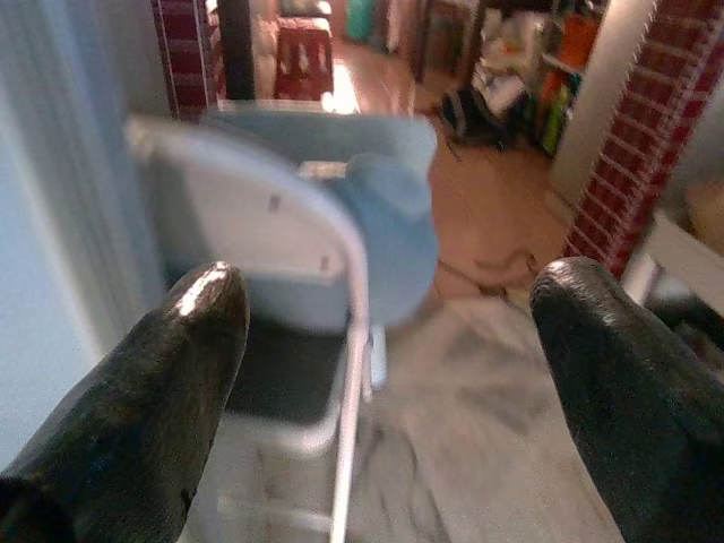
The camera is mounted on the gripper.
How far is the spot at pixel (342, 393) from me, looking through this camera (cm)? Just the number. 58.1
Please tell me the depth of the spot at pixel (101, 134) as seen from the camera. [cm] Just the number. 23.1
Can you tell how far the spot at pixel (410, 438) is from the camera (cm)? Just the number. 97.3
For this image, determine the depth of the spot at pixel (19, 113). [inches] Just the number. 8.4
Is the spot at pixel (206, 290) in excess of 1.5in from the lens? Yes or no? Yes
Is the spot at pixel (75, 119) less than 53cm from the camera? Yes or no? Yes
